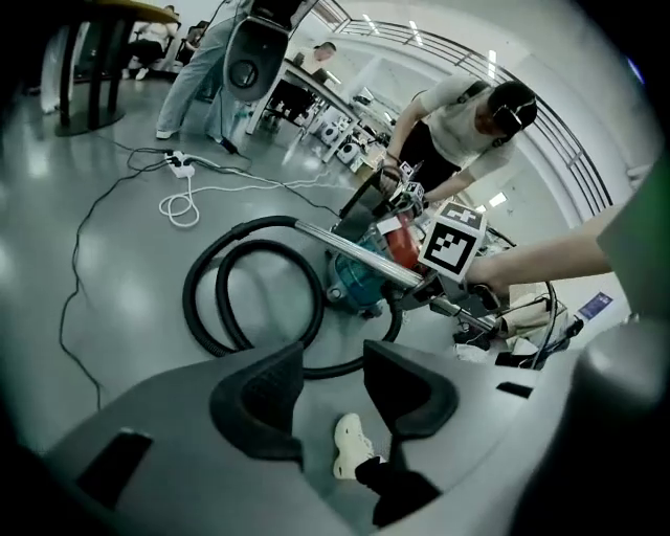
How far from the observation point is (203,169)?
63.1cm

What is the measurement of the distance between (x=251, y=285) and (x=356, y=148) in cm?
315.5

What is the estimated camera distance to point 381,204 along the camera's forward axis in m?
0.717

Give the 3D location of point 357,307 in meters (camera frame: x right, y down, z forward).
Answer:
(0.112, 0.199, 0.716)

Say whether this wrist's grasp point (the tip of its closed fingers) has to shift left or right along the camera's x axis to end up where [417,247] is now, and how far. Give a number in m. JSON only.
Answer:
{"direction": "right", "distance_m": 0.301}

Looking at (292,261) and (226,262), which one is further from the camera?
(292,261)

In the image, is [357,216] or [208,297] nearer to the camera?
[208,297]

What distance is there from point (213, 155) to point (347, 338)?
1290 millimetres

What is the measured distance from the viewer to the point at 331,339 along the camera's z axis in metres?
0.621

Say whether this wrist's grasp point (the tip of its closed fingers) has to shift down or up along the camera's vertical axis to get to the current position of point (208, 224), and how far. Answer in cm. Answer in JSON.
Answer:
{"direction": "up", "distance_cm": 21.2}

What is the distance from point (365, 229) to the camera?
2.551ft

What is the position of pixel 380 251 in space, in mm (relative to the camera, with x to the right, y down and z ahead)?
(172, -46, 566)

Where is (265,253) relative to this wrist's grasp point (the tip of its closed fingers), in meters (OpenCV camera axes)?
(-0.295, -0.098, 0.530)

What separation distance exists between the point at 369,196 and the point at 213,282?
2.387 ft

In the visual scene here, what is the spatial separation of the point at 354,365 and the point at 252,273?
0.487m

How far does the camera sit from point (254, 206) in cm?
74.0

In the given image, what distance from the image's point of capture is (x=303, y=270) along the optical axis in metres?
0.720

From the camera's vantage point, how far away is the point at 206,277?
0.437m

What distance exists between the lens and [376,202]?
2.334ft

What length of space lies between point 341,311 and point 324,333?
159 mm

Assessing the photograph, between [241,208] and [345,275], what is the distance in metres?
0.587

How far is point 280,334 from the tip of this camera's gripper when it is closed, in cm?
47.6

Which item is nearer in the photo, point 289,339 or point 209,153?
point 289,339

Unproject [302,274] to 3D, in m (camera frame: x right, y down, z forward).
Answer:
(-0.142, 0.047, 0.707)

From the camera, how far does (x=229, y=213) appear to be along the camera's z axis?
0.621 meters
